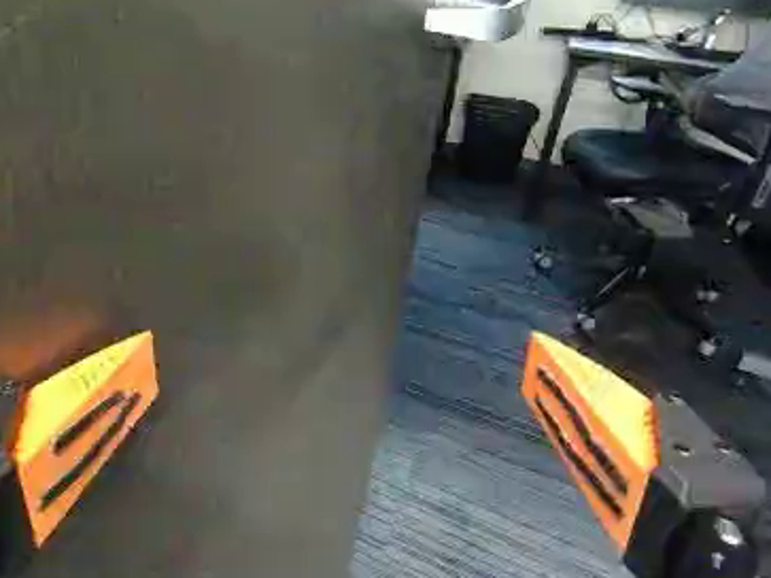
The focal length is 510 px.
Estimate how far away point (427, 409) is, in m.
1.31
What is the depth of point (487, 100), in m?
2.61
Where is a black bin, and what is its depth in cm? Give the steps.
Position in the image: (500, 124)
Edge pixels: (464, 134), (525, 144)
Apparent span = √((525 − 464)² + (144 − 134)²) = 62 px
True span ≈ 30.8 cm
Distance from the camera = focal length × true span / apparent span = 510 × 30.8 / 62 = 253.4 cm
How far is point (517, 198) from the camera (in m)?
2.50
